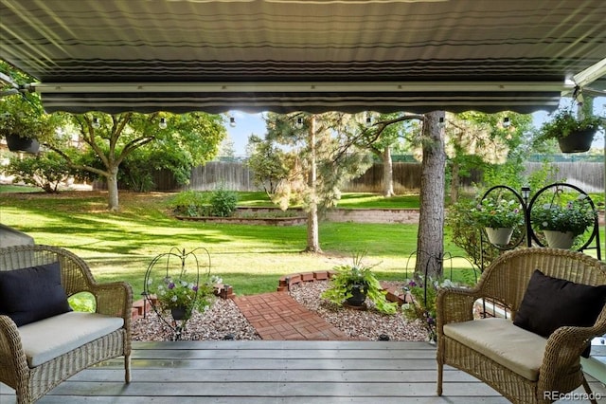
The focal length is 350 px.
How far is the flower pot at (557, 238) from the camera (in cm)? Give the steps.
Opposite edges: (543, 235), (575, 237)
Physical span ≈ 22.2 cm
Span in the image = √((575 - 543)² + (237 - 235)²) = 32 px
Depth = focal length × physical span / span in the image = 350 × 22.2 / 32 = 242.8 cm
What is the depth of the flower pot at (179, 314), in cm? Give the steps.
Opposite edges: (171, 313), (190, 313)
Physical span ≈ 16.5 cm
Span in the image = 190 - 171 = 19 px
Depth = focal length × physical span / span in the image = 350 × 16.5 / 19 = 303.9 cm
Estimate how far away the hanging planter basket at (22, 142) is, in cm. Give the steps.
Opposite edges: (6, 141), (39, 144)
Physical span ≈ 29.0 cm
Span in the image = √((39 - 6)² + (144 - 141)²) = 33 px
Depth = focal length × physical span / span in the image = 350 × 29.0 / 33 = 307.6 cm
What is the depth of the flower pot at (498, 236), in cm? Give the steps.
Opposite edges: (484, 230), (513, 231)
Physical span ≈ 23.2 cm
Span in the image = √((513 - 484)² + (231 - 230)²) = 29 px
Depth = focal length × physical span / span in the image = 350 × 23.2 / 29 = 280.0 cm
